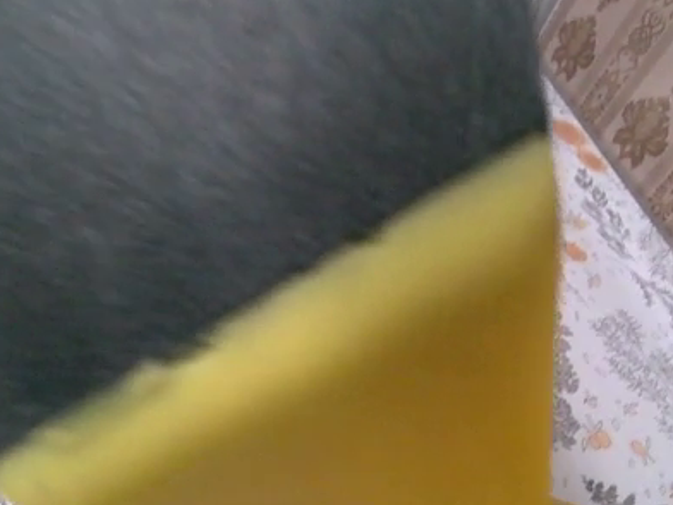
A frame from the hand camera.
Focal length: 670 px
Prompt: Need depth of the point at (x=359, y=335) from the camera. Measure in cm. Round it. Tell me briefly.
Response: About 4 centimetres.

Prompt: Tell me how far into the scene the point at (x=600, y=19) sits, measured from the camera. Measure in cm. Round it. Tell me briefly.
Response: Around 71 centimetres.

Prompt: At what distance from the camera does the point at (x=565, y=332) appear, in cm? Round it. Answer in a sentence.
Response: It's roughly 46 centimetres from the lens.

